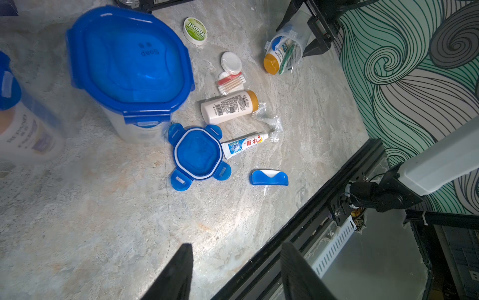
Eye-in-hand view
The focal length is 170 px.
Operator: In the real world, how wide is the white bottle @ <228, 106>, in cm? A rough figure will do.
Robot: 4 cm.
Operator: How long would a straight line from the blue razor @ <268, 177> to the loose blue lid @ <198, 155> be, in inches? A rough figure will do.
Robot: 6 in.
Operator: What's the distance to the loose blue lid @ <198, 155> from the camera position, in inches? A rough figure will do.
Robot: 11 in.
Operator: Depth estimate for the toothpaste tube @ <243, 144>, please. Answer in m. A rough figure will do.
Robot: 0.33 m.
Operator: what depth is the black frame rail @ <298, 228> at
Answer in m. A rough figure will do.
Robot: 0.37 m.
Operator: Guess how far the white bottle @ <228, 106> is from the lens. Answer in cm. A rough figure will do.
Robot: 32 cm.
